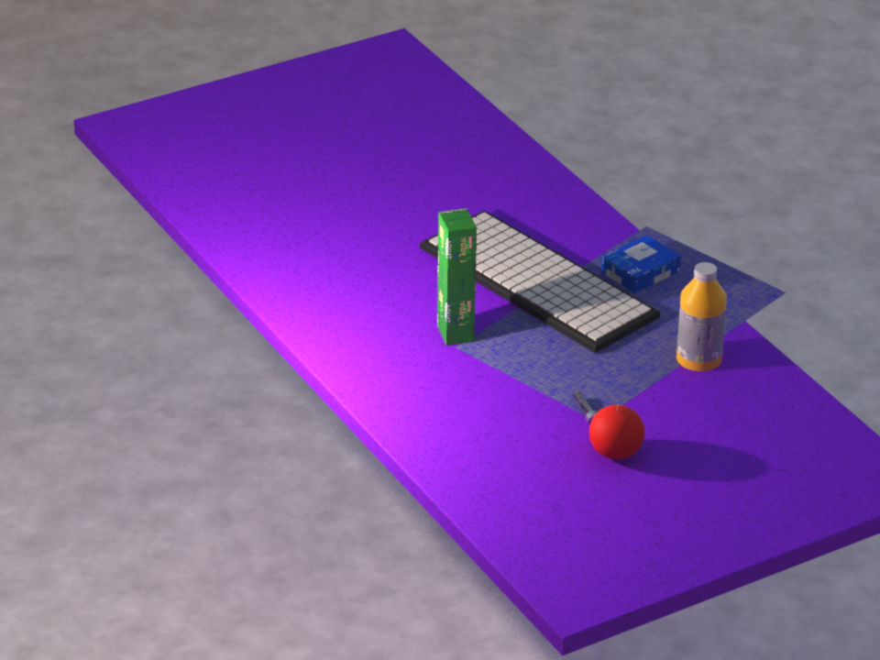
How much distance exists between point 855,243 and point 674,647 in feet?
4.203

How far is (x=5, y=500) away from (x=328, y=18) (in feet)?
5.849

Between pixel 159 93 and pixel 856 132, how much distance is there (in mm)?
1454

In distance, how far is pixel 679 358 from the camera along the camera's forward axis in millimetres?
4249

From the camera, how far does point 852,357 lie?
5.679 metres

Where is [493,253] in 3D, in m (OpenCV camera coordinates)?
(0.078, -0.111, 4.444)

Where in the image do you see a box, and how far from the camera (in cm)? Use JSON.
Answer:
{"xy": [456, 276], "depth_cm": 421.8}

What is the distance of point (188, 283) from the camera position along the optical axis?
19.201 ft

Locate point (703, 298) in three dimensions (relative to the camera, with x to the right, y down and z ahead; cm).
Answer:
(35.8, -4.3, 417.8)

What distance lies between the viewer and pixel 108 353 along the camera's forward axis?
5661 millimetres

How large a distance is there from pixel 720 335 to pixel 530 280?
31.6cm

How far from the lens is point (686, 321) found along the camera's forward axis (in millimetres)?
4204

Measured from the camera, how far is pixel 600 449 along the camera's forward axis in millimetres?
4046

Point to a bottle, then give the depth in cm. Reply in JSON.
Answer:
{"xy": [701, 321], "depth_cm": 419.1}

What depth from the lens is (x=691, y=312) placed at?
4.189 metres

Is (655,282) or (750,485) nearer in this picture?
(750,485)

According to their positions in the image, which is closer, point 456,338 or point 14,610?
point 456,338

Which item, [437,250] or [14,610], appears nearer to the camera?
[437,250]

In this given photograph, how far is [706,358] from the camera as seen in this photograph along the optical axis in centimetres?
422.7
